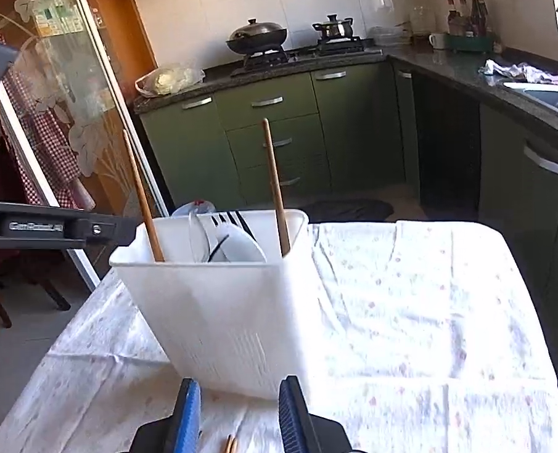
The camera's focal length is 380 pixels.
### the depth at pixel (340, 230)?
about 52.8cm

### how far away is pixel (310, 323) from the camera in this shot
about 26.9cm

### Checking: how far is pixel (258, 214) from my camera right now?
about 27.6cm

### Less than 300cm from the camera: is that where pixel (29, 363) is?
yes

### Tell me the distance from the viewpoint to pixel (106, 299).
about 50.2cm

### is the camera less than 4cm away from pixel (317, 437)
no

### Say how far pixel (310, 323) is from pixel (317, 437).
about 18.9cm

